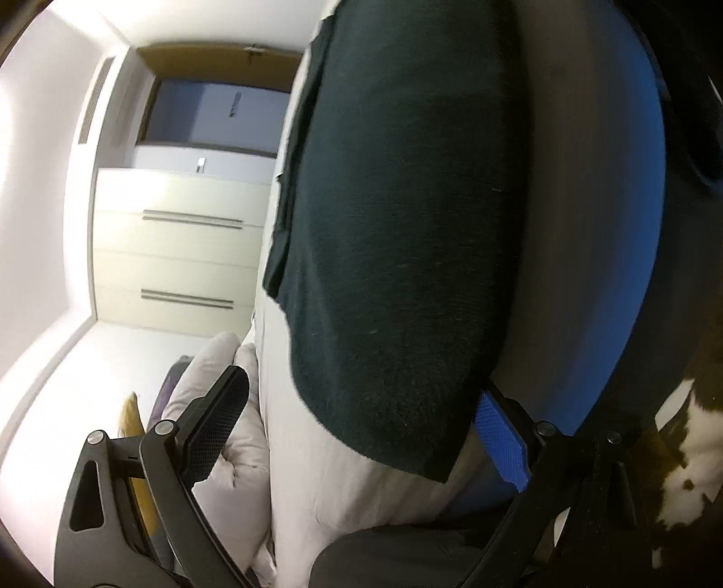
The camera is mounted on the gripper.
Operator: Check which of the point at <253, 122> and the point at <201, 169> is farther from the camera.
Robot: the point at <253, 122>
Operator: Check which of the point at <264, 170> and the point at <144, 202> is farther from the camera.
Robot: the point at <264, 170>
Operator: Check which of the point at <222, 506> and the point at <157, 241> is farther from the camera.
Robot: the point at <157, 241>
